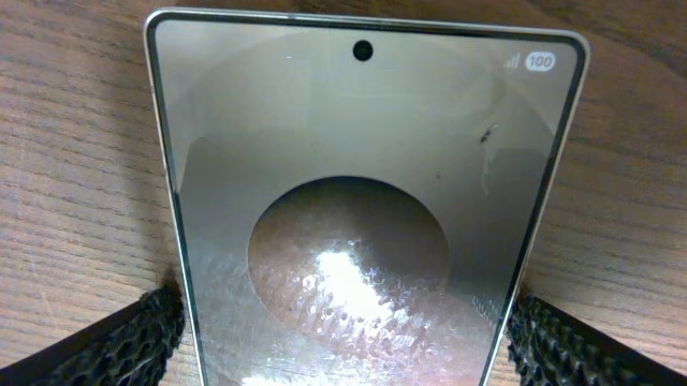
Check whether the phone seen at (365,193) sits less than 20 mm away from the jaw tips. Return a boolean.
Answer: false
